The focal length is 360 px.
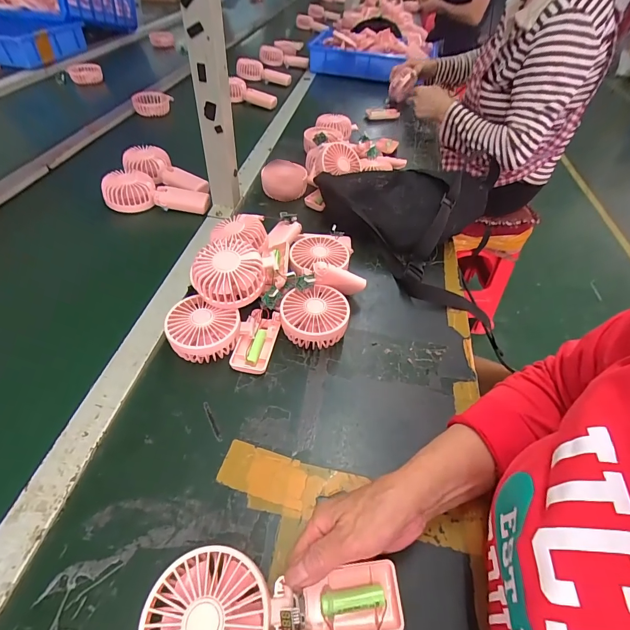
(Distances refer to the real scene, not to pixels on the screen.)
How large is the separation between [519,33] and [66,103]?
1171 millimetres

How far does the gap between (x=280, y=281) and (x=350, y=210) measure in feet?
0.584

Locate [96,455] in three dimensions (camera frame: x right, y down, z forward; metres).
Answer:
(-0.219, 0.141, 0.357)

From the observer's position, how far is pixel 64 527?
31.5 cm

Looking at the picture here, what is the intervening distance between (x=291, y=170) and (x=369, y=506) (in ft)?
1.918

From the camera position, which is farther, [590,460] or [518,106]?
[518,106]

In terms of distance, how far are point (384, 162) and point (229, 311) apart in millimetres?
496

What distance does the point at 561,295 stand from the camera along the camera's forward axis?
4.920ft

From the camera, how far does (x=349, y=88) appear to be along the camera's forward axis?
1.188 meters

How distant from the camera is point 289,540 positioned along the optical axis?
0.319 meters

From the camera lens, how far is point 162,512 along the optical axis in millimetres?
328

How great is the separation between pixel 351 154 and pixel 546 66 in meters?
0.457

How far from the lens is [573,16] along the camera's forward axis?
703 millimetres

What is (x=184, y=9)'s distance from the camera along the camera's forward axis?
0.434 m

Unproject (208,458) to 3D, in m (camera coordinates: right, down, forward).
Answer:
(-0.109, 0.147, 0.364)

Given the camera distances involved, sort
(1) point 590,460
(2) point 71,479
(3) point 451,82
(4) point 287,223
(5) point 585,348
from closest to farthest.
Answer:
(1) point 590,460
(5) point 585,348
(2) point 71,479
(4) point 287,223
(3) point 451,82

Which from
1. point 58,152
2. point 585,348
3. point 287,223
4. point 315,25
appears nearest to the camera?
point 585,348

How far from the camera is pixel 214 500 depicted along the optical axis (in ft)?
1.107

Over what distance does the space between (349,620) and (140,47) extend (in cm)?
164.0

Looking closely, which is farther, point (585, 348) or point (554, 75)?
point (554, 75)

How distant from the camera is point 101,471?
346 millimetres

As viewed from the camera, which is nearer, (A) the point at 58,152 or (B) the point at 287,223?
(B) the point at 287,223

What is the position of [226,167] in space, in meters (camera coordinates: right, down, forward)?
(-0.147, -0.245, 0.589)
